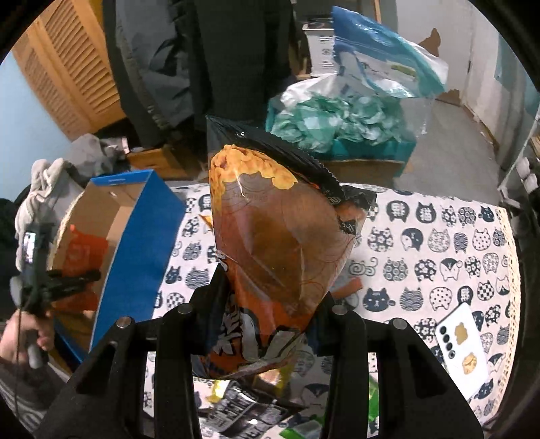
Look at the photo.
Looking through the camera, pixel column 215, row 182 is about 0.08 m away.
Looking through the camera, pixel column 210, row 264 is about 0.29 m away.
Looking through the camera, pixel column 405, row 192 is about 0.27 m away.
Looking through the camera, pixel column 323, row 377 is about 0.20 m away.
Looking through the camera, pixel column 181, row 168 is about 0.87 m away.
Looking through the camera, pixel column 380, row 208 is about 0.28 m away.
